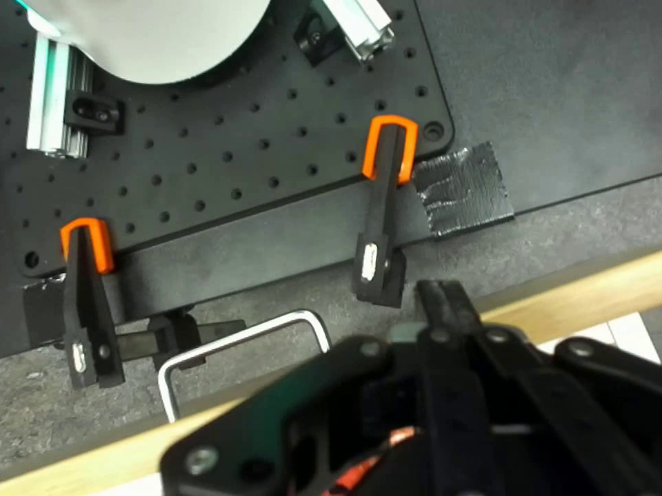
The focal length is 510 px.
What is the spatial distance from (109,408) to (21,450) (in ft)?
0.829

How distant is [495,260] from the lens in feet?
3.323

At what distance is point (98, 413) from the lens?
1.179 meters

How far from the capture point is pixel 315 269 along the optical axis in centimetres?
32.2

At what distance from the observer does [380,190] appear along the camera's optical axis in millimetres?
282

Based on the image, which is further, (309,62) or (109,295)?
(109,295)

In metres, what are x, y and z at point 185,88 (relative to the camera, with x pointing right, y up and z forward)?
(-0.096, 0.106, 0.339)

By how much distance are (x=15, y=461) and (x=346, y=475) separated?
4.614 feet

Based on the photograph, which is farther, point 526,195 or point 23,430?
point 23,430

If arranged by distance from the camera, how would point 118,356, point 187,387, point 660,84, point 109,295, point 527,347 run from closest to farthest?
point 527,347 → point 660,84 → point 118,356 → point 109,295 → point 187,387

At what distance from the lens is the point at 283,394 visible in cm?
10.3

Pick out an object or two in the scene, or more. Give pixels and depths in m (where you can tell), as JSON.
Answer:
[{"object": "black robot table", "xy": [224, 158], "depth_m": 0.329}, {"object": "metal handle", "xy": [245, 333]}]

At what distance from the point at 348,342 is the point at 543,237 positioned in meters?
0.967

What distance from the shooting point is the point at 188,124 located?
0.337 metres

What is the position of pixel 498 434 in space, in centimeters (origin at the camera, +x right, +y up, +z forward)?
(3.1, -3.5, 9.4)

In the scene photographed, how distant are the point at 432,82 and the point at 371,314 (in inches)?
31.38

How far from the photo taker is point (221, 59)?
309mm

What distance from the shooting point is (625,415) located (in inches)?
4.22
